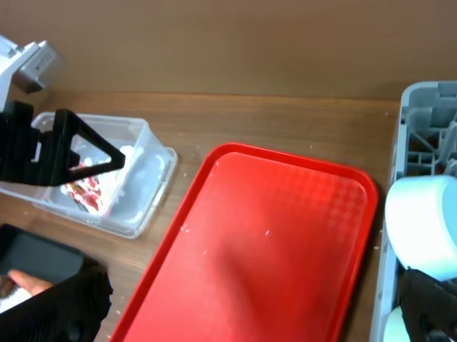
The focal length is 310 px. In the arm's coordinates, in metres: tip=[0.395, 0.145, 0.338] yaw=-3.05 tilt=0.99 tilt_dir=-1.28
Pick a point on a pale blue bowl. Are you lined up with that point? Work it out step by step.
Pale blue bowl: pixel (437, 228)
Where the gripper would land if lowered straight down: (331, 335)
Offset right in the image ~ 0.116 m
Offset up in the image ~ 0.084 m
Image right, in the arm's axes = (cos(yaw), sin(yaw)) = (cos(-3.05), sin(-3.05)) = (-0.996, -0.091)
Image up, in the arm's axes = (-sin(yaw), cos(yaw)) = (0.091, -0.996)
Move = offset right * image right + offset up * image up = 0.116 * (-0.996, -0.091) + 0.084 * (0.091, -0.996) = (-0.108, -0.094) m
Target = tip + move = (0.395, 0.145) + (-0.108, -0.094) = (0.287, 0.051) m
Length of the move = sqrt((-0.108)**2 + (-0.094)**2) = 0.143 m
Lined up (within 0.02 m)? 0.143 >= 0.02, so no
